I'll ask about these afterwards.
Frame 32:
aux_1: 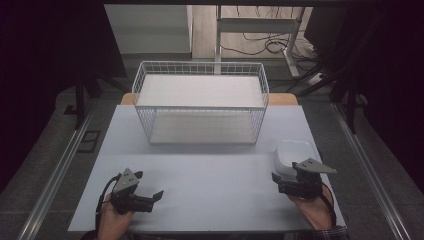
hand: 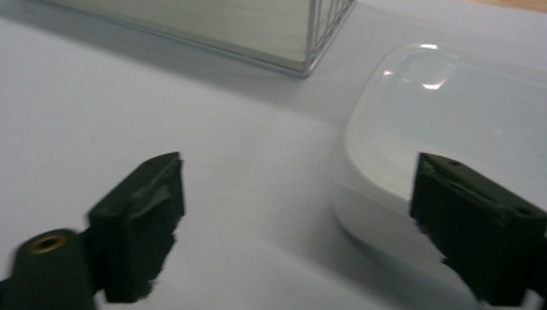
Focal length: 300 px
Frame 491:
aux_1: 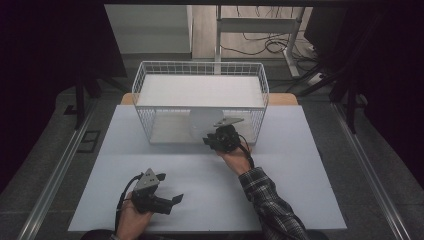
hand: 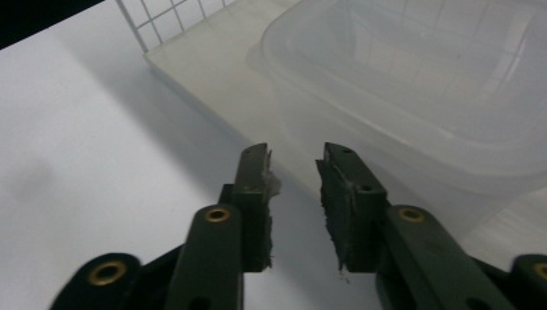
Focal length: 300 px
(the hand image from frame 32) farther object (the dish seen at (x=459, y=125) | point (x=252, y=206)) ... the dish seen at (x=459, y=125)
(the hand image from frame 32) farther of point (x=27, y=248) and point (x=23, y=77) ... point (x=23, y=77)
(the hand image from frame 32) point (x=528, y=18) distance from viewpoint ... 31 centimetres
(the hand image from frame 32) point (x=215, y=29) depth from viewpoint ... 28 centimetres
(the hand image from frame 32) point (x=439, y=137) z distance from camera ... 21 centimetres
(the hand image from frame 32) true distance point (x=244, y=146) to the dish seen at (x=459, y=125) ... 16 centimetres
